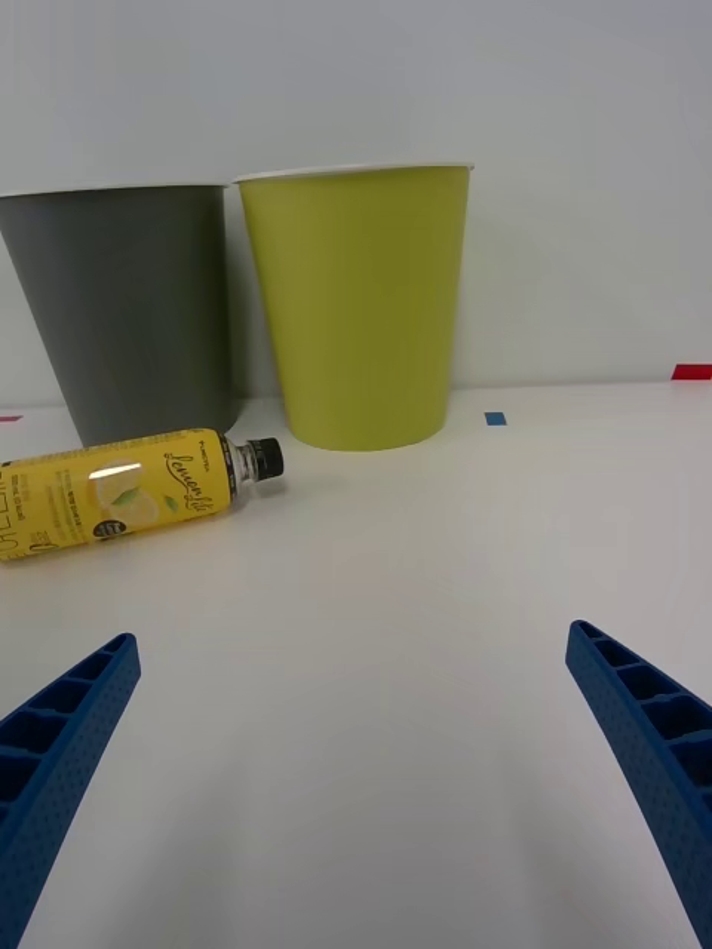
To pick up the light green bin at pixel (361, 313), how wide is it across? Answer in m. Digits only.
0.168

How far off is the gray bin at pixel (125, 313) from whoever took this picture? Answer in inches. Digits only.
18.9

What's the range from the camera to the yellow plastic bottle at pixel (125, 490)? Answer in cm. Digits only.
38.2

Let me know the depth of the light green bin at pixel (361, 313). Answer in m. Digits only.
0.464

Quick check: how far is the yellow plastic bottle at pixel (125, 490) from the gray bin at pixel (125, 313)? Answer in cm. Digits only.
17.9

